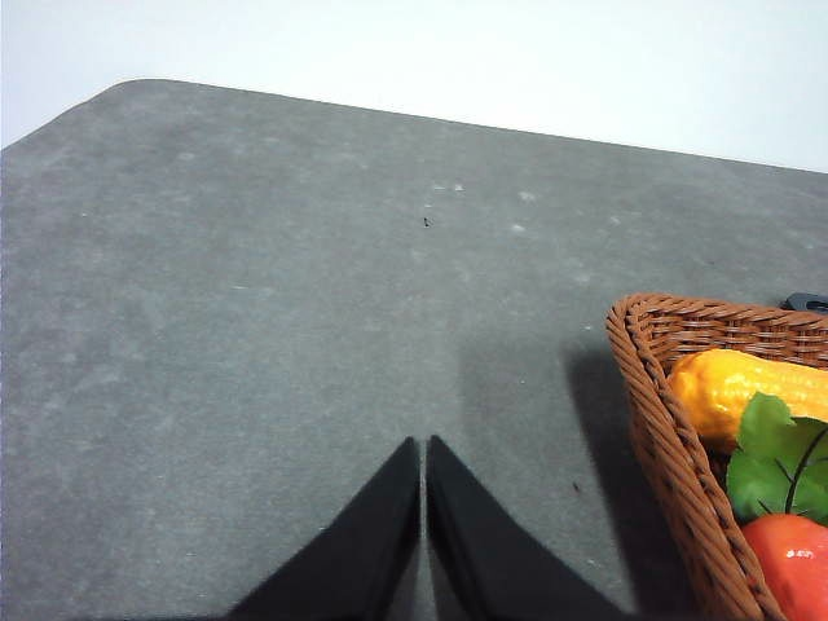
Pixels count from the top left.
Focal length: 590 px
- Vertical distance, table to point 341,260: 0.0 cm
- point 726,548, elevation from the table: 6.8 cm
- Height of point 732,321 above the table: 6.1 cm
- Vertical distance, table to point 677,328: 5.4 cm
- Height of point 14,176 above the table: 0.0 cm
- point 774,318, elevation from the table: 6.4 cm
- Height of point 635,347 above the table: 6.5 cm
